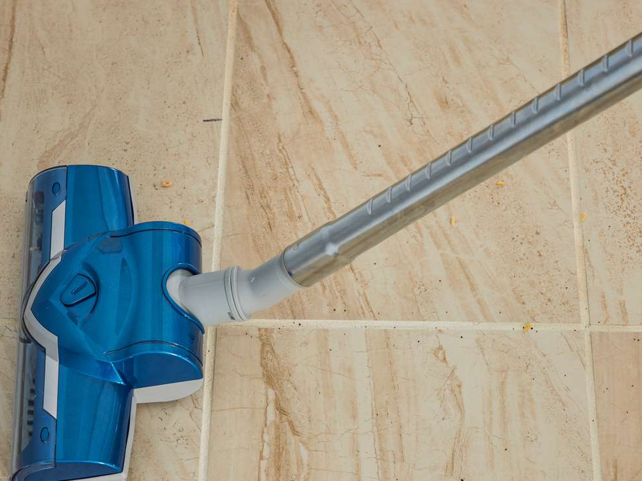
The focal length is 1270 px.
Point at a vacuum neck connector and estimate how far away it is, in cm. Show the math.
Pixel: (231, 291)
Opposite edges: (172, 298), (303, 287)
Apparent span = √((303 − 172)² + (298 − 287)²) = 131 px
Actual span ≈ 9.8 cm
Depth = focal length × actual span ÷ apparent span = 1270 × 9.8 ÷ 131 = 95.0 cm
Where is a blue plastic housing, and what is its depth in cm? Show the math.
Pixel: (95, 324)
Opposite edges: (71, 478), (116, 171)
Apparent span = √((116 − 71)² + (478 − 171)²) = 310 px
Actual span ≈ 23.7 cm
Depth = focal length × actual span ÷ apparent span = 1270 × 23.7 ÷ 310 = 97.1 cm
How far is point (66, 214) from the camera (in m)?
1.02
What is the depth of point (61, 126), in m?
1.13
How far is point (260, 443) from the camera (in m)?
1.04
